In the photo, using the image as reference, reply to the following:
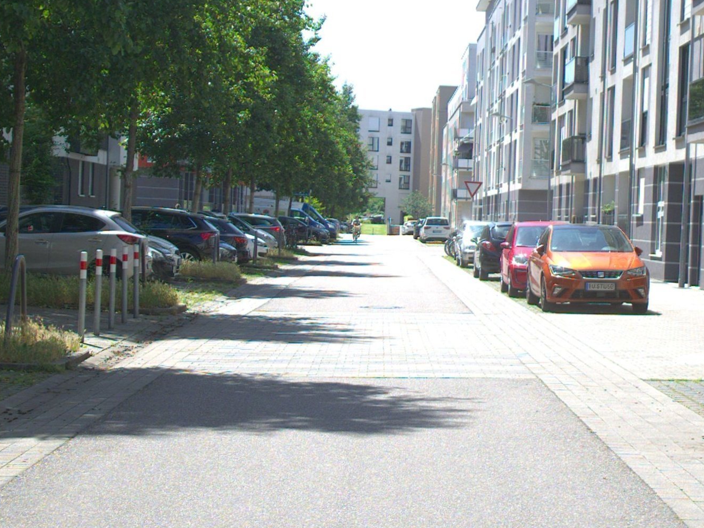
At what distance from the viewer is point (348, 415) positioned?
547 inches

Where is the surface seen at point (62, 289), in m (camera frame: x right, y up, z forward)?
(-4.28, -0.37, 26.92)

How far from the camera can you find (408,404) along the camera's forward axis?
14.8 m

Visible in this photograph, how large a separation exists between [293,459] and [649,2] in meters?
46.3

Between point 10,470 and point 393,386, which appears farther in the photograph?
point 393,386

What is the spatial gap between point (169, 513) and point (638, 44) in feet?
161

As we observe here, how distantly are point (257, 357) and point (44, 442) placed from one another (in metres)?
7.44

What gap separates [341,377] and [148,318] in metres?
8.29

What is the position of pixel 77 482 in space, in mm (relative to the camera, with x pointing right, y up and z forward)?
(-1520, -1200, 10094)

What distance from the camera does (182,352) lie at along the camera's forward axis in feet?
65.7

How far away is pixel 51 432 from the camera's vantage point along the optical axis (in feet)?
41.4

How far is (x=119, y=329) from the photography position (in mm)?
22937

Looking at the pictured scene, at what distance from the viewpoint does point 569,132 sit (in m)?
79.0

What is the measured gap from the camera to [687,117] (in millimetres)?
46291

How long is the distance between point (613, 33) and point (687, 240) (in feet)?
63.6

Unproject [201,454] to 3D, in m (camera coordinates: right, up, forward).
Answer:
(-0.95, -1.19, 11.45)

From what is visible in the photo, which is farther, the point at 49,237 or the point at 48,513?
the point at 49,237

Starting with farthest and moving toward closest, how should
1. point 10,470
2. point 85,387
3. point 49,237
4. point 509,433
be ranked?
point 49,237
point 85,387
point 509,433
point 10,470

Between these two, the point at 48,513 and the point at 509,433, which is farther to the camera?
the point at 509,433

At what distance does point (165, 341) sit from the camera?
2189cm

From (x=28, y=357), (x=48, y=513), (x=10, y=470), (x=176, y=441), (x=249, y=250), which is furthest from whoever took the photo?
(x=249, y=250)

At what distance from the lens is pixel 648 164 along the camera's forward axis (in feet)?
173

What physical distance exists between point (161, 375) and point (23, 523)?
8.37m
